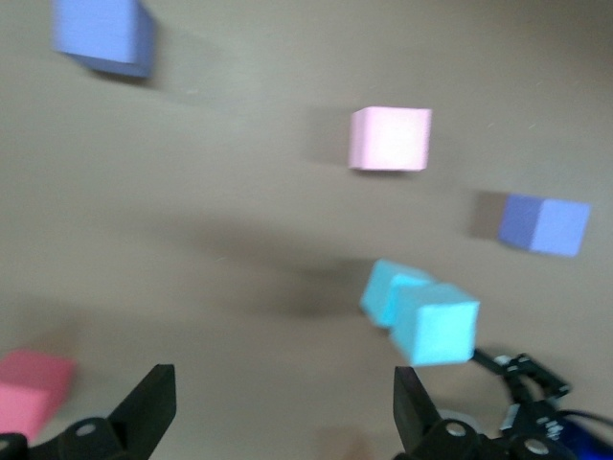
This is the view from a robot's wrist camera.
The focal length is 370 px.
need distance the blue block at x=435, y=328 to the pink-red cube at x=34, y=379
39.4 cm.
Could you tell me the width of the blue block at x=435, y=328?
7.4 cm.
